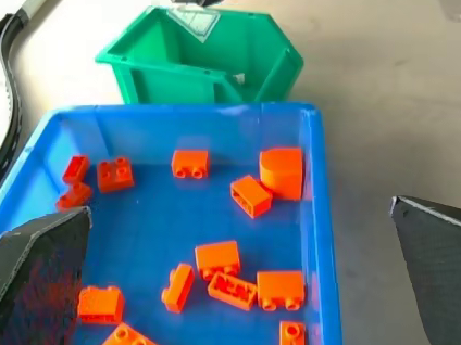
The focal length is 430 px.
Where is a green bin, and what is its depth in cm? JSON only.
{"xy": [238, 58], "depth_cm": 44.1}
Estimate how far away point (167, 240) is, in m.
0.328
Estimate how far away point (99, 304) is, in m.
0.282
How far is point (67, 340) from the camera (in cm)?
8.3
